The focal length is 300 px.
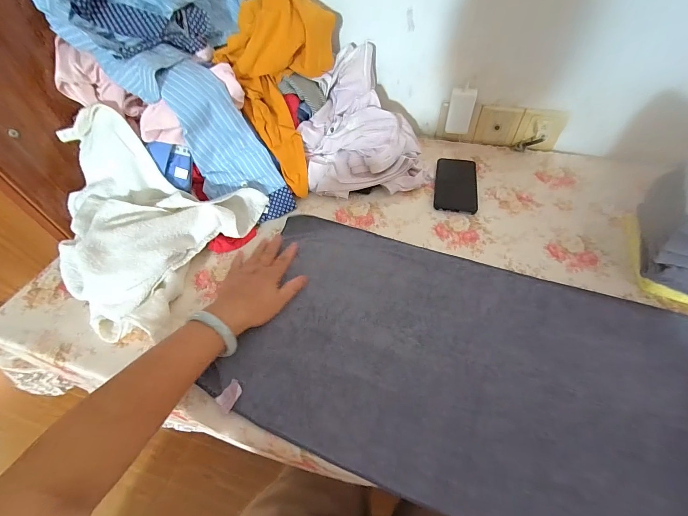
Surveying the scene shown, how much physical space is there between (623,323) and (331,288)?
0.41m

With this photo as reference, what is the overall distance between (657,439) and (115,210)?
76.3cm

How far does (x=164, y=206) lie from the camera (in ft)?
1.61

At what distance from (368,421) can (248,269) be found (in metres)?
0.27

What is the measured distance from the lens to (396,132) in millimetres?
604

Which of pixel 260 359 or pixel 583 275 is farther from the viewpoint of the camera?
pixel 583 275

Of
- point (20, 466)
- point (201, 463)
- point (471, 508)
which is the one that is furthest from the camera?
point (201, 463)

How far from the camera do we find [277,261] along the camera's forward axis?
491 millimetres

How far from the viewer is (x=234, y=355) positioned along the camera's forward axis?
15.85 inches

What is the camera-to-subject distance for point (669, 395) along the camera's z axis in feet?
1.18

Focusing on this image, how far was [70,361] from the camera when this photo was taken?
1.373ft

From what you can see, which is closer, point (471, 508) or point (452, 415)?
point (471, 508)

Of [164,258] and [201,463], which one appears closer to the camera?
[164,258]

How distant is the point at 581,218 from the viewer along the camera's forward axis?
0.55 metres

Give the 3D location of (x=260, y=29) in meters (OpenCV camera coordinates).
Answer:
(-0.141, -0.386, 0.513)

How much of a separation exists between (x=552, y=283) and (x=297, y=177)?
468 mm

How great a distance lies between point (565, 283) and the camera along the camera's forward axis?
1.508ft

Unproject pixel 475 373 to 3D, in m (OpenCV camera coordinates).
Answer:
(0.167, 0.147, 0.384)

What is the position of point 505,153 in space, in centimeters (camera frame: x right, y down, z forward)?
(36.1, -23.4, 68.0)

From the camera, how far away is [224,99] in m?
0.49

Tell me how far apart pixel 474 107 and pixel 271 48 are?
1.409ft

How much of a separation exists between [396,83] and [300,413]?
0.68 metres

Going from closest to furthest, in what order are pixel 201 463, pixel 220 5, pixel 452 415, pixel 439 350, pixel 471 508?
pixel 471 508 → pixel 452 415 → pixel 439 350 → pixel 220 5 → pixel 201 463
